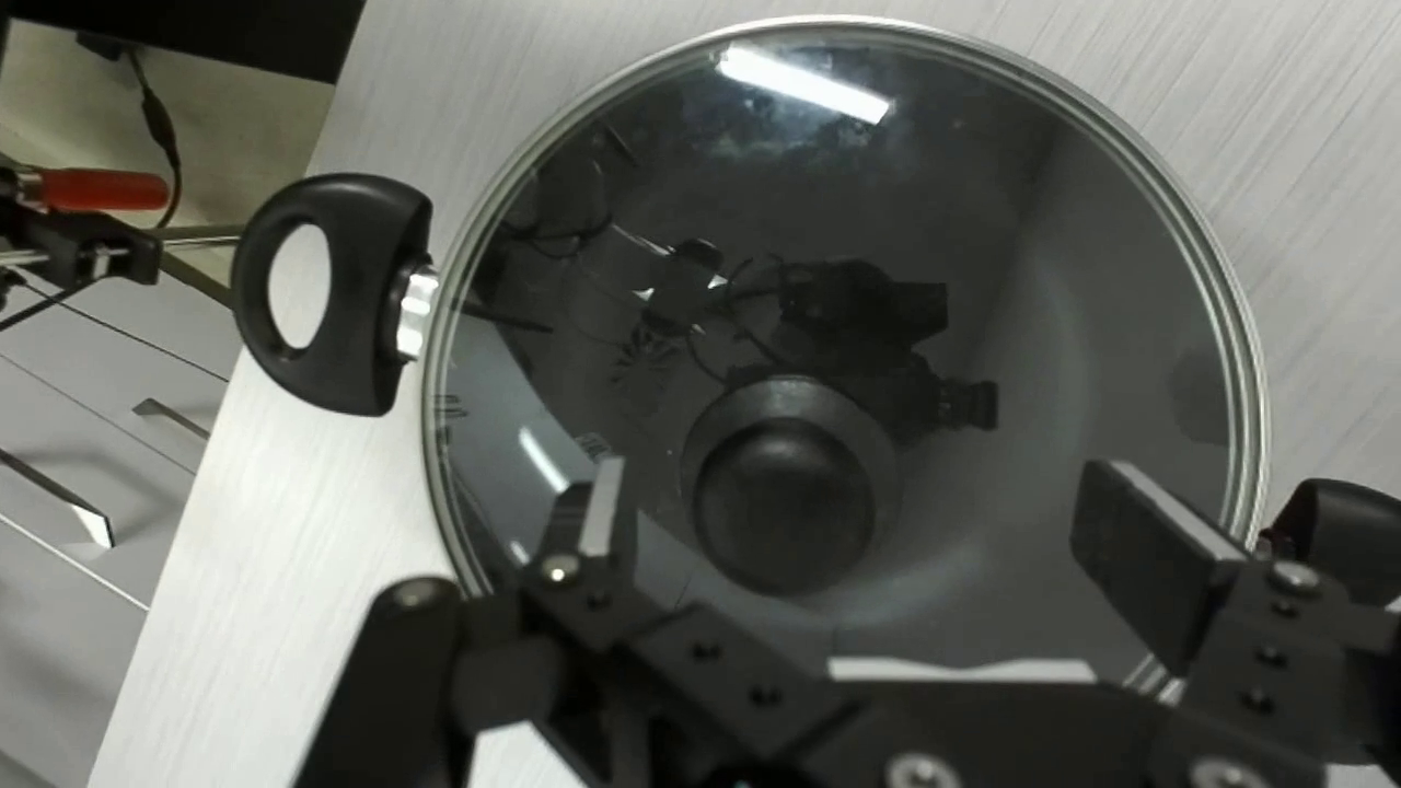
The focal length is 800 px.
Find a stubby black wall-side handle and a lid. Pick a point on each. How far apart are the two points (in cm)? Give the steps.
Stubby black wall-side handle: at (372, 211), depth ≈ 25.7 cm
Lid: at (844, 266), depth ≈ 23.9 cm
Difference in the image plane ≈ 14.9 cm
Depth difference = 25.7 − 23.9 = 1.8 cm
Total distance = √(difference in the image plane² + depth difference²) = √(14.9² + 1.8²) = 15.0 cm
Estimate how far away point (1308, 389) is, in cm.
31.4
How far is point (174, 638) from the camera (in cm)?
46.1
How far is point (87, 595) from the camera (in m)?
0.752
